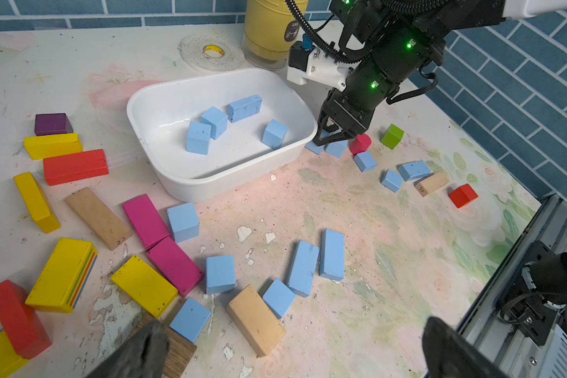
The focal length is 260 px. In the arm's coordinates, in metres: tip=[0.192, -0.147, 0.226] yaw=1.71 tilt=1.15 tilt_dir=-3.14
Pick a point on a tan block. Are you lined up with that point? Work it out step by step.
Tan block: at (258, 324)
Spot straight below the gripper: (227, 365)
Error right in the picture ≈ 0.022 m
Error up in the picture ≈ 0.030 m
Picture right, in the arm's axes = (cos(yaw), sin(yaw)) = (cos(1.71), sin(1.71)) = (-0.139, 0.990)
Picture up, in the arm's axes = (-sin(yaw), cos(yaw)) = (-0.990, -0.139)
Move = error right × picture right + error up × picture up = 0.022 × (-0.139, 0.990) + 0.030 × (-0.990, -0.139) = (-0.033, 0.018) m
New position = tip + move = (0.192, -0.147) + (-0.033, 0.018) = (0.159, -0.129) m
Distance to move = √((-0.033)² + 0.018²) = 0.038 m
Lined up (within 0.02 m)? 0.038 ≥ 0.02, so no
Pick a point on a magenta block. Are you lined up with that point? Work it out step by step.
Magenta block: at (149, 225)
Spot straight below the gripper: (227, 365)
Error right in the picture ≈ -0.107 m
Error up in the picture ≈ 0.120 m
Picture right, in the arm's axes = (cos(yaw), sin(yaw)) = (cos(1.71), sin(1.71)) = (-0.139, 0.990)
Picture up, in the arm's axes = (-sin(yaw), cos(yaw)) = (-0.990, -0.139)
Move = error right × picture right + error up × picture up = -0.107 × (-0.139, 0.990) + 0.120 × (-0.990, -0.139) = (-0.104, -0.123) m
New position = tip + move = (0.192, -0.147) + (-0.104, -0.123) = (0.088, -0.270) m
Distance to move = √((-0.104)² + (-0.123)²) = 0.161 m
Lined up (within 0.02 m)? 0.161 ≥ 0.02, so no
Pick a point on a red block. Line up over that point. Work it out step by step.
Red block: at (18, 317)
Spot straight below the gripper: (227, 365)
Error right in the picture ≈ -0.177 m
Error up in the picture ≈ 0.025 m
Picture right, in the arm's axes = (cos(yaw), sin(yaw)) = (cos(1.71), sin(1.71)) = (-0.139, 0.990)
Picture up, in the arm's axes = (-sin(yaw), cos(yaw)) = (-0.990, -0.139)
Move = error right × picture right + error up × picture up = -0.177 × (-0.139, 0.990) + 0.025 × (-0.990, -0.139) = (0.000, -0.179) m
New position = tip + move = (0.192, -0.147) + (0.000, -0.179) = (0.192, -0.326) m
Distance to move = √(0.000² + (-0.179)²) = 0.179 m
Lined up before the move (within 0.02 m)? 0.179 ≥ 0.02, so no
